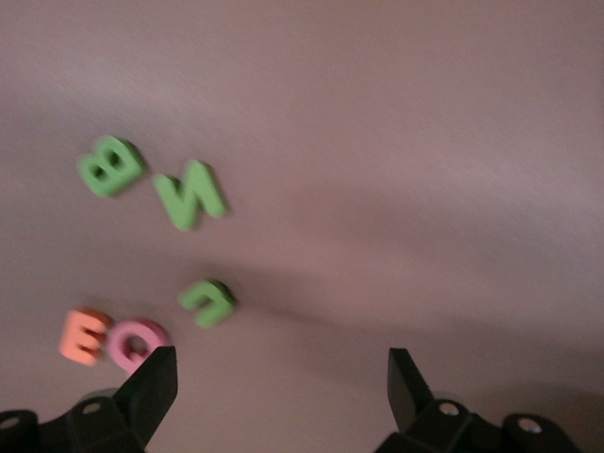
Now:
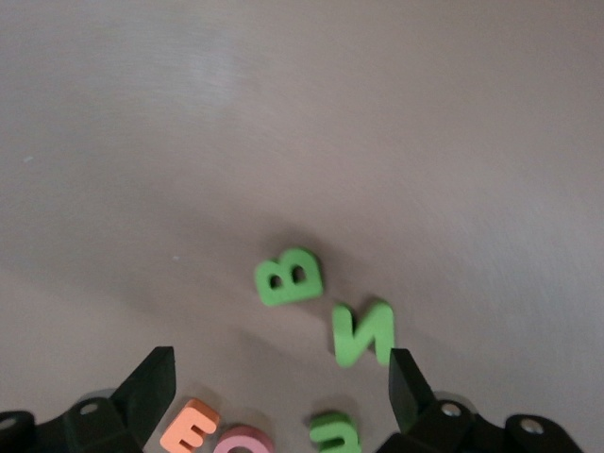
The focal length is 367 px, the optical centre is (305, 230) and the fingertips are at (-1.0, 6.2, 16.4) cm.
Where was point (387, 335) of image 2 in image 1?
[208, 189]
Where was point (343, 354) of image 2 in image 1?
[178, 218]
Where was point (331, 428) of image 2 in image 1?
[197, 291]
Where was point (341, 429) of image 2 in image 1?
[203, 289]
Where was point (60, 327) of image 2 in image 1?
out of view
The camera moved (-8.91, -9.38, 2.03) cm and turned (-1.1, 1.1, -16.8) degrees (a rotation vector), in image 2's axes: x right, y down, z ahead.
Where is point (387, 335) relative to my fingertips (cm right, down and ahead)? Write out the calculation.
Same point in image 1: (208, 189)
Lens distortion: small
Corrected for the turn = (208, 189) rotated by (1.1, -1.1, 16.8) degrees = (217, 154)
Disparity in y = 154 - 335 = -181 px
Pixels from centre = 154 - 230 = -76 px
Depth = (focal length * move down - pixels from centre * move ahead) / disparity = (367 * (-9.38) - (-76) * 2.03) / (-181) = (-3442.46 - (-154.28)) / (-181) = -3288.18 / (-181) = 18.2 cm
Right of the camera = (x - centre x) * depth / focal length = (387 - 305) * 18.2 / 367 = 4.1 cm
Down from the camera = (y - centre y) * depth / focal length = (335 - 230) * 18.2 / 367 = 5.2 cm
From the fingertips = (right, down, depth) - fingertips = (4.1, 5.2, 18.2) - (-1.0, 6.2, 16.4) = (5.1, -1.0, 1.8) cm
Between the fingers? no
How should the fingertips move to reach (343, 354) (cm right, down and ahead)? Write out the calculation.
Same point in image 1: (178, 218)
Lens distortion: small
Corrected for the turn = (178, 218) rotated by (1.1, -1.1, 16.8) degrees = (180, 173)
Disparity in y = 173 - 354 = -181 px
Pixels from centre = 173 - 230 = -57 px
Depth = (focal length * move down - pixels from centre * move ahead) / disparity = (367 * (-9.38) - (-57) * 2.03) / (-181) = (-3442.46 - (-115.71)) / (-181) = -3326.75 / (-181) = 18.4 cm
Right of the camera = (x - centre x) * depth / focal length = (343 - 305) * 18.4 / 367 = 1.9 cm
Down from the camera = (y - centre y) * depth / focal length = (354 - 230) * 18.4 / 367 = 6.2 cm
From the fingertips = (right, down, depth) - fingertips = (1.9, 6.2, 18.4) - (-1.0, 6.2, 16.4) = (2.9, 0.0, 2.0) cm
Between the fingers? no
